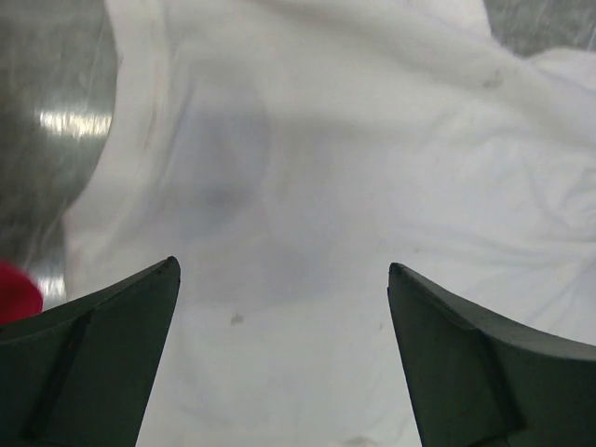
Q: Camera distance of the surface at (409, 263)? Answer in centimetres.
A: 32.6 centimetres
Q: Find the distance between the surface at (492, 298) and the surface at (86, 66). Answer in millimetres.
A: 404 millimetres
